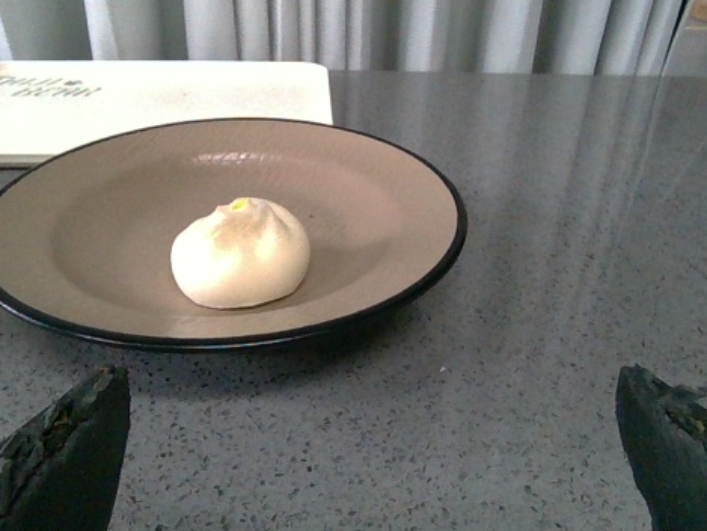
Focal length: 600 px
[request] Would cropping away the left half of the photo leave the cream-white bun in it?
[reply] No.
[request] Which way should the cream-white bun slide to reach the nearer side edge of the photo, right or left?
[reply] Left.
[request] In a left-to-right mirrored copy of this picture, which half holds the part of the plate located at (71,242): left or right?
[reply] Right.
